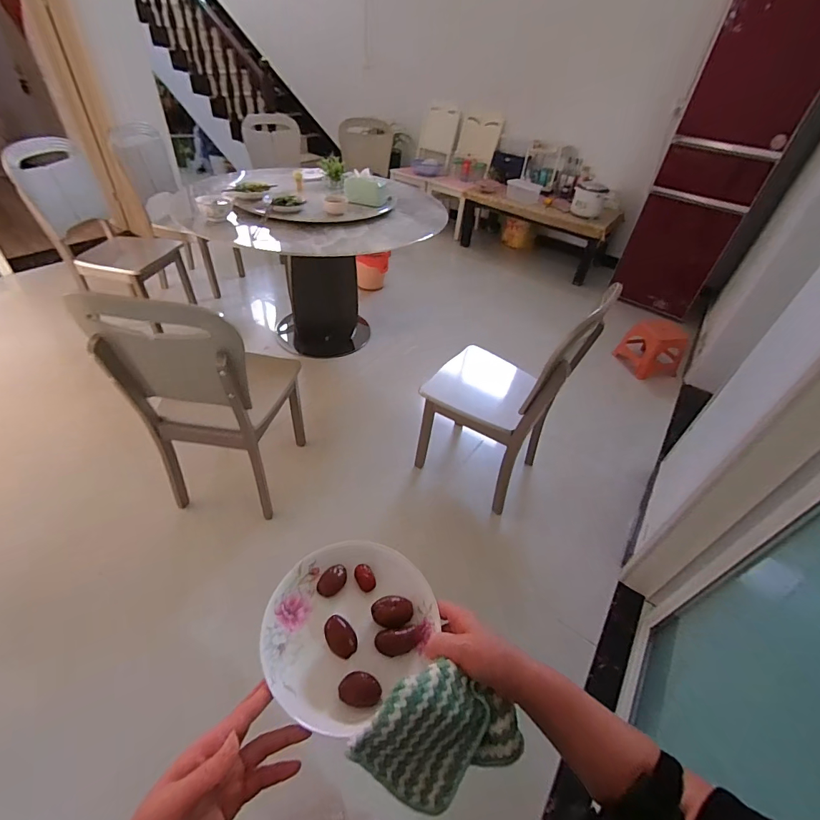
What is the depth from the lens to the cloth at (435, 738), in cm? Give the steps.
Opposite edges: (488, 689), (397, 800)
Actual span across the line of sight ≈ 12.3 cm
Apparent span = √((488 − 397)² + (800 − 689)²) = 144 px
Focal length ≈ 400 px
Distance from the camera = focal length × actual span ÷ apparent span = 400 × 12.3 ÷ 144 = 34.2 cm
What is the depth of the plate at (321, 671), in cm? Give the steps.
Opposite edges: (409, 561), (277, 702)
Actual span across the line of sight ≈ 20.1 cm
Apparent span = √((409 − 277)² + (702 − 561)²) = 193 px
Distance from the camera = focal length × actual span ÷ apparent span = 400 × 20.1 ÷ 193 = 41.7 cm
